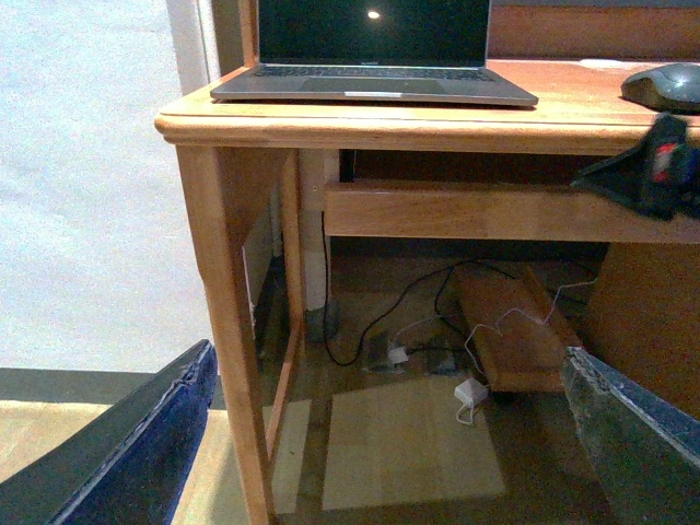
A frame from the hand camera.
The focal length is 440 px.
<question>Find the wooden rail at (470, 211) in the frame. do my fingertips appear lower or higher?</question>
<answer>lower</answer>
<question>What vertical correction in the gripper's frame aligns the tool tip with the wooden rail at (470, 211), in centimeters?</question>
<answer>8.0 down</answer>
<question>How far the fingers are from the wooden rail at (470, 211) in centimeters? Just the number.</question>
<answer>30.9</answer>
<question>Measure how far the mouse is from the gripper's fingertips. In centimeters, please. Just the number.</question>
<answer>44.3</answer>
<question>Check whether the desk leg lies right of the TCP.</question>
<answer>no</answer>
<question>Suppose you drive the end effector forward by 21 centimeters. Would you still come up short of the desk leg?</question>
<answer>yes</answer>
